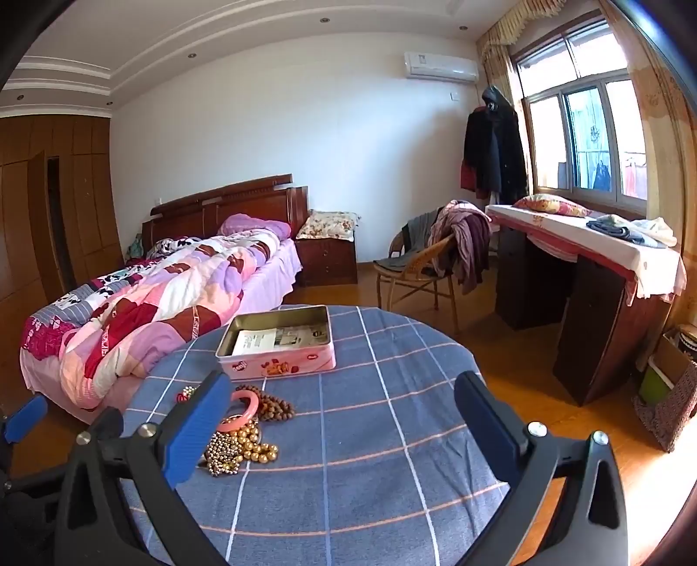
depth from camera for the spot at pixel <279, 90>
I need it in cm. Approximately 209.5 centimeters.
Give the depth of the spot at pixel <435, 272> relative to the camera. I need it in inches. Looks like 53.0 inches.
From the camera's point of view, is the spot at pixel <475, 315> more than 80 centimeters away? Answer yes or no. Yes
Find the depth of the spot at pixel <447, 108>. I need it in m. Somewhere near 2.106 meters.
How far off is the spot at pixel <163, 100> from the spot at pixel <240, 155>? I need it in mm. Close to 1506 millimeters.
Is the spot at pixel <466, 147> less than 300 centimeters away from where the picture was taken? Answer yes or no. Yes
